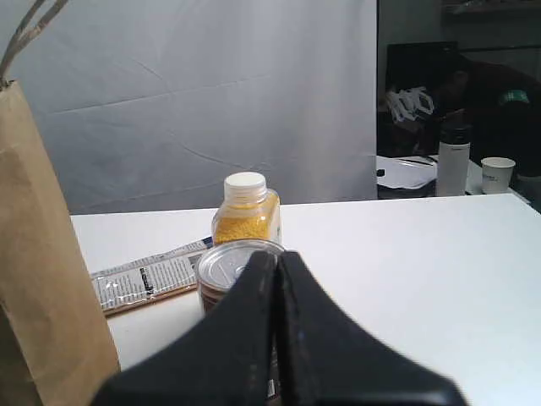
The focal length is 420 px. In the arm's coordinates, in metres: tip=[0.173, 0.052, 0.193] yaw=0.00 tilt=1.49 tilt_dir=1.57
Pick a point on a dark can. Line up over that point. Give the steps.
Dark can: at (221, 271)
Spot straight below the gripper: below the picture
Offset right in the picture ~ -0.042 m
Offset up in the picture ~ 0.166 m
Picture right, in the arm's axes = (cos(yaw), sin(yaw)) = (cos(0.00), sin(0.00)) = (1.000, 0.000)
Picture up, in the arm's axes = (-sin(yaw), cos(yaw)) = (0.000, 1.000)
Move = offset right * picture right + offset up * picture up = -0.042 * (1.000, 0.000) + 0.166 * (0.000, 1.000) = (-0.042, 0.166) m
Target = tip + move = (0.173, 0.052) + (-0.042, 0.166) = (0.131, 0.218) m
Distance to move = sqrt((-0.042)**2 + 0.166**2) = 0.171 m
Lined up to begin with (within 0.02 m)? 0.171 >= 0.02, so no
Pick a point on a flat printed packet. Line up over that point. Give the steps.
Flat printed packet: at (148, 280)
Spot straight below the gripper: below the picture
Offset right in the picture ~ -0.152 m
Offset up in the picture ~ 0.302 m
Picture right, in the arm's axes = (cos(yaw), sin(yaw)) = (cos(0.00), sin(0.00)) = (1.000, 0.000)
Picture up, in the arm's axes = (-sin(yaw), cos(yaw)) = (0.000, 1.000)
Move = offset right * picture right + offset up * picture up = -0.152 * (1.000, 0.000) + 0.302 * (0.000, 1.000) = (-0.152, 0.302) m
Target = tip + move = (0.173, 0.052) + (-0.152, 0.302) = (0.021, 0.354) m
Distance to move = sqrt((-0.152)**2 + 0.302**2) = 0.338 m
Lined up to begin with (within 0.02 m)? 0.338 >= 0.02, so no
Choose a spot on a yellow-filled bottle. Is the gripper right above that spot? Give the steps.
Yellow-filled bottle: at (246, 212)
Spot straight below the gripper: below the picture
Offset right in the picture ~ -0.026 m
Offset up in the picture ~ 0.242 m
Picture right, in the arm's axes = (cos(yaw), sin(yaw)) = (cos(0.00), sin(0.00)) = (1.000, 0.000)
Picture up, in the arm's axes = (-sin(yaw), cos(yaw)) = (0.000, 1.000)
Move = offset right * picture right + offset up * picture up = -0.026 * (1.000, 0.000) + 0.242 * (0.000, 1.000) = (-0.026, 0.242) m
Target = tip + move = (0.173, 0.052) + (-0.026, 0.242) = (0.147, 0.294) m
Distance to move = sqrt((-0.026)**2 + 0.242**2) = 0.243 m
Lined up (within 0.02 m)? 0.243 >= 0.02, so no
